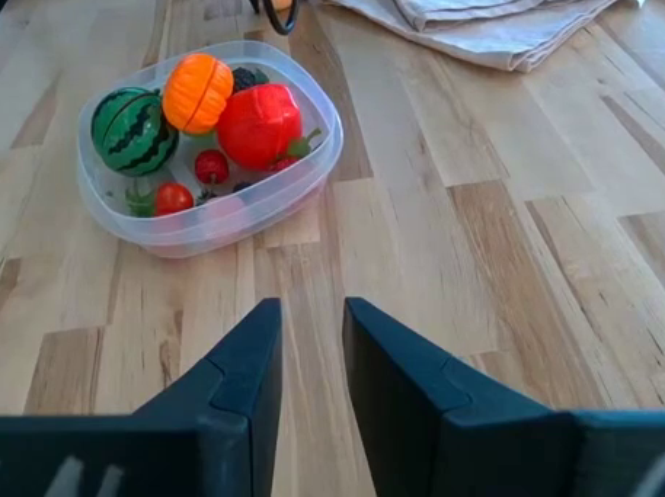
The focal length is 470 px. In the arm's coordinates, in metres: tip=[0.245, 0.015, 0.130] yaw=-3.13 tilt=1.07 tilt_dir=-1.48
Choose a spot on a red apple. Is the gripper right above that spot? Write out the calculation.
Red apple: pixel (262, 125)
Going straight down, the gripper lands at: (343, 473)
Error right in the image ≈ -0.032 m
Error up in the image ≈ 0.186 m
Image right, in the arm's axes = (cos(yaw), sin(yaw)) = (cos(-3.13), sin(-3.13)) = (-1.000, -0.012)
Image up, in the arm's axes = (-sin(yaw), cos(yaw)) = (0.012, -1.000)
Move = error right × image right + error up × image up = -0.032 × (-1.000, -0.012) + 0.186 × (0.012, -1.000) = (0.034, -0.186) m
New position = tip + move = (0.245, 0.015) + (0.034, -0.186) = (0.279, -0.171) m
Distance to move = √(0.034² + (-0.186)²) = 0.189 m
Lined up (within 0.02 m)? 0.189 ≥ 0.02, so no
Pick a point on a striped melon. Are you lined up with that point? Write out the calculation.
Striped melon: pixel (134, 130)
Going straight down, the gripper lands at: (343, 473)
Error right in the image ≈ -0.113 m
Error up in the image ≈ 0.190 m
Image right, in the arm's axes = (cos(yaw), sin(yaw)) = (cos(-3.13), sin(-3.13)) = (-1.000, -0.012)
Image up, in the arm's axes = (-sin(yaw), cos(yaw)) = (0.012, -1.000)
Move = error right × image right + error up × image up = -0.113 × (-1.000, -0.012) + 0.190 × (0.012, -1.000) = (0.115, -0.189) m
New position = tip + move = (0.245, 0.015) + (0.115, -0.189) = (0.360, -0.174) m
Distance to move = √(0.115² + (-0.189)²) = 0.221 m
Lined up (within 0.02 m)? 0.221 ≥ 0.02, so no
